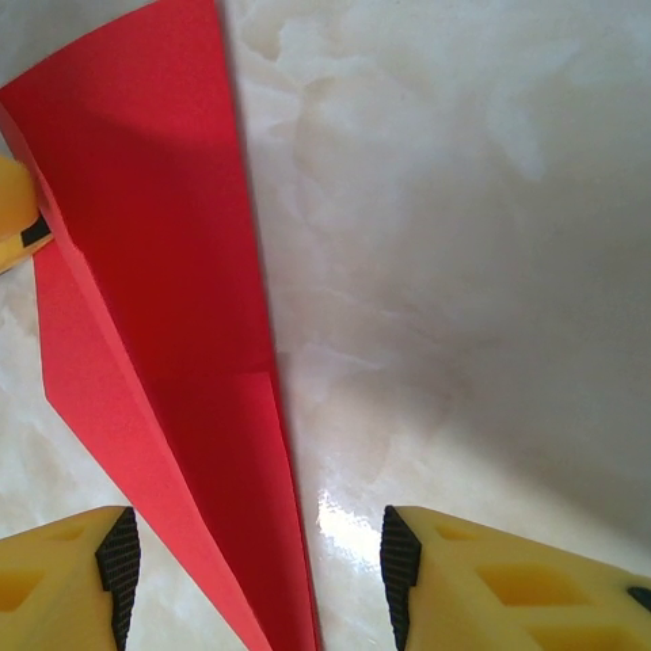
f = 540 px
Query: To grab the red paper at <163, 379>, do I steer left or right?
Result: Left.
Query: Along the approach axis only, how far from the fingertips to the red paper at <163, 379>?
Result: 63 mm.
